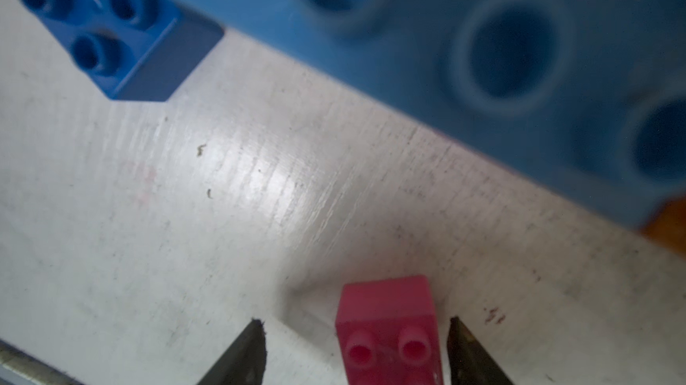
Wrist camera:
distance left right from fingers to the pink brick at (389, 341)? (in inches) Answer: right: 0.4 inches
